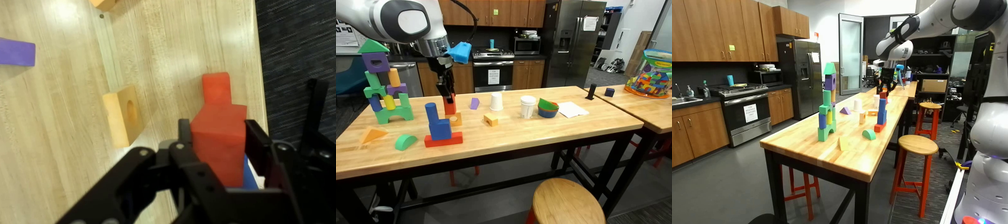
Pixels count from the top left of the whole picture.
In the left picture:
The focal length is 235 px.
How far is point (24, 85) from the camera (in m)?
0.400
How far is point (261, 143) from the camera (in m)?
0.135
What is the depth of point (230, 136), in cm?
14.9
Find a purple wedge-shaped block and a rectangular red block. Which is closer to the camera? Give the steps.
Purple wedge-shaped block: at (5, 50), depth ≈ 35.4 cm
Rectangular red block: at (219, 153), depth ≈ 15.3 cm
Depths: 15.3 < 35.4
Closer: rectangular red block
